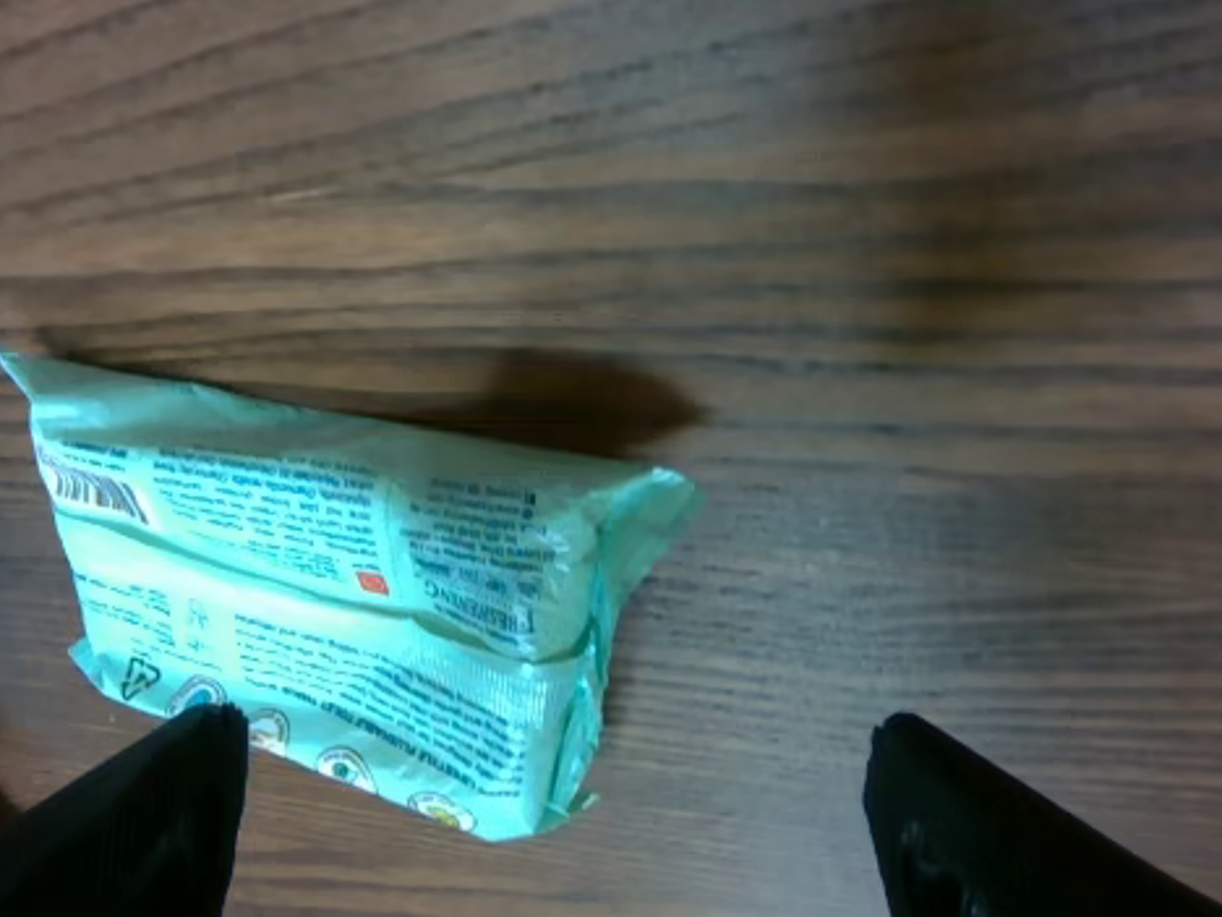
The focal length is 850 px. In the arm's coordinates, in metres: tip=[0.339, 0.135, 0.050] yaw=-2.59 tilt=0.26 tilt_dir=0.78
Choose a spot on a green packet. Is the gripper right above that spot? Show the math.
Green packet: pixel (356, 576)
Where the gripper would land: (625, 564)
Error right in the image ≈ -0.045 m
Error up in the image ≈ -0.010 m
Image right, in the arm's axes = (cos(yaw), sin(yaw)) = (cos(-2.59), sin(-2.59)) = (-0.852, -0.524)
Image up, in the arm's axes = (-sin(yaw), cos(yaw)) = (0.524, -0.852)
Move = error right × image right + error up × image up = -0.045 × (-0.852, -0.524) + (-0.010) × (0.524, -0.852) = (0.033, 0.032) m
Goal = tip + move = (0.339, 0.135) + (0.033, 0.032) = (0.372, 0.167) m
Distance to move = √(0.033² + 0.032²) = 0.046 m
Lined up (within 0.02 m)? 0.046 ≥ 0.02, so no
